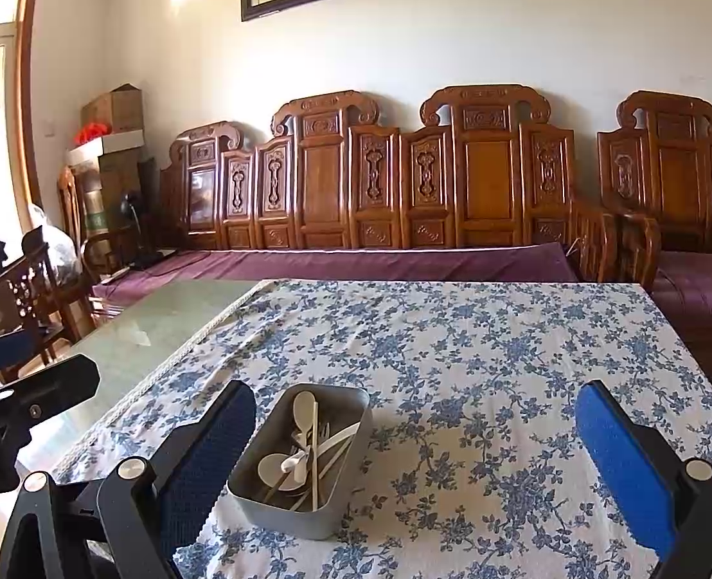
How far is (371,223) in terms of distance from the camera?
64.68 inches

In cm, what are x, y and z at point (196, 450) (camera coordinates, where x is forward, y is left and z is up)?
(8.7, 4.1, -4.0)

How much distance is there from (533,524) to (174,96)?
7.867ft

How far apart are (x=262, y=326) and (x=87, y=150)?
5.859 ft

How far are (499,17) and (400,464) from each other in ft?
5.323

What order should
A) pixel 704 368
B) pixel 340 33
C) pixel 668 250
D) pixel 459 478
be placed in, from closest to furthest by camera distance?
pixel 459 478, pixel 704 368, pixel 668 250, pixel 340 33

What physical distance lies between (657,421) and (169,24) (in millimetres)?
2652

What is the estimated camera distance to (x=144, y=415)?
0.583 m

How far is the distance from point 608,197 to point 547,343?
1.011 metres

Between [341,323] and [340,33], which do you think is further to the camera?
[340,33]

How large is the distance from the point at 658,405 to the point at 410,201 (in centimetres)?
127.2

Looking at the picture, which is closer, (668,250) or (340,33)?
(668,250)

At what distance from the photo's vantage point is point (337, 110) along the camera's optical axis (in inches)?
62.99

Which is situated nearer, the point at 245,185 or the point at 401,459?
the point at 401,459

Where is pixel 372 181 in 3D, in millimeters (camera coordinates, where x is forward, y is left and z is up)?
(1612, -62, 448)

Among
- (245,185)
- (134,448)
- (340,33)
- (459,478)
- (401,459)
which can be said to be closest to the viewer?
(459,478)

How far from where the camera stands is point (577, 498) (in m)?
0.341

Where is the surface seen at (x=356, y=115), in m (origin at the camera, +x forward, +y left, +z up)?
(1.579, 0.015, 0.738)

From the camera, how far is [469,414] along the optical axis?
0.510 meters

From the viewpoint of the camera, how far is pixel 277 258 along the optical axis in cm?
165.9

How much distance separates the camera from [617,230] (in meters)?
0.837

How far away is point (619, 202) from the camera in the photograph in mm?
1216

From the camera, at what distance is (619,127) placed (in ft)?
4.044
